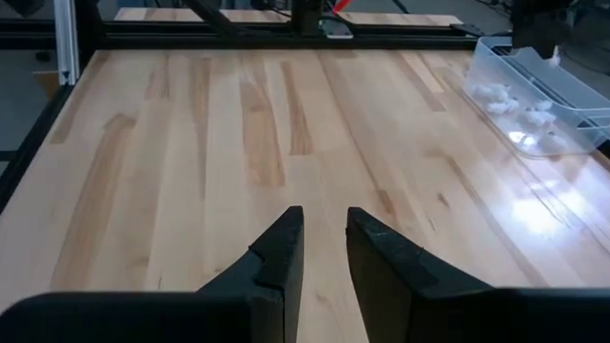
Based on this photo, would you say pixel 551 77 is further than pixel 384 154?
Yes

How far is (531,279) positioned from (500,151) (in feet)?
0.63

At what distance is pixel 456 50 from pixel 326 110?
36.8cm

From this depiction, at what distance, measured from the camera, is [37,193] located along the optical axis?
0.32m

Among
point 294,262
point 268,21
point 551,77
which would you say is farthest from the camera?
point 268,21

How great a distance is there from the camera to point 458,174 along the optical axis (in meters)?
0.40

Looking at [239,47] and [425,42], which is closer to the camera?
[239,47]

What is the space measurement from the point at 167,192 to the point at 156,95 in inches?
7.49

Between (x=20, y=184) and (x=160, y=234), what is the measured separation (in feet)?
0.54

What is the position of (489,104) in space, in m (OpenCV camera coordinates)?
(0.283, -0.103, 0.503)

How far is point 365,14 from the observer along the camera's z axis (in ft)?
2.46

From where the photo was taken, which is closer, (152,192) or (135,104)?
(152,192)

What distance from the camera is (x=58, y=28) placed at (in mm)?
460

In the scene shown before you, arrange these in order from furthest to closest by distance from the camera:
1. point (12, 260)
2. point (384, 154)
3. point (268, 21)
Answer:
point (268, 21) > point (384, 154) > point (12, 260)

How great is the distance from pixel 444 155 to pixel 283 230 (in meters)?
0.39

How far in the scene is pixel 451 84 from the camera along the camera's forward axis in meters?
0.56

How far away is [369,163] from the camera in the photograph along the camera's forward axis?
39.9 cm

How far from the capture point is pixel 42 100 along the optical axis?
48.8 cm

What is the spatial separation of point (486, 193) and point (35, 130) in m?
0.54

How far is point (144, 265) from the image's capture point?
11.06 inches

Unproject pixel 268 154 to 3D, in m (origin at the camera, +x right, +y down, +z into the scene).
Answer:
(-0.044, -0.021, 0.394)

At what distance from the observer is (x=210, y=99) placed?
0.47 meters

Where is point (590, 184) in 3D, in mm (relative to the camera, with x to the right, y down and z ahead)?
(356, 16, 410)
